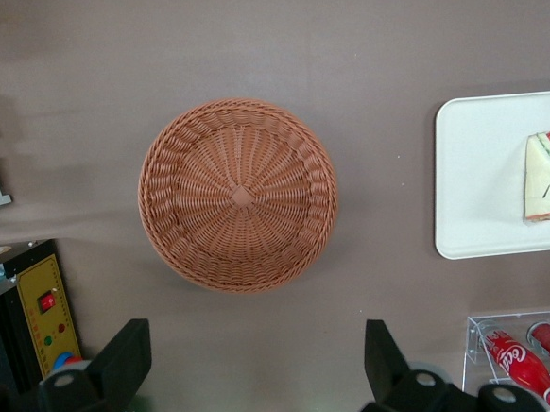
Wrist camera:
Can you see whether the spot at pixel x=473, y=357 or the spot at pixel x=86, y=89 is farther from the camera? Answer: spot at pixel x=473, y=357
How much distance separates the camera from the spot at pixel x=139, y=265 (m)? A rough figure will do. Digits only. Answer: 0.62
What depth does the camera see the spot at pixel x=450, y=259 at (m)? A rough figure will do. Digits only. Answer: 0.62
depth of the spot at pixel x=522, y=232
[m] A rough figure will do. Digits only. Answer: 0.61
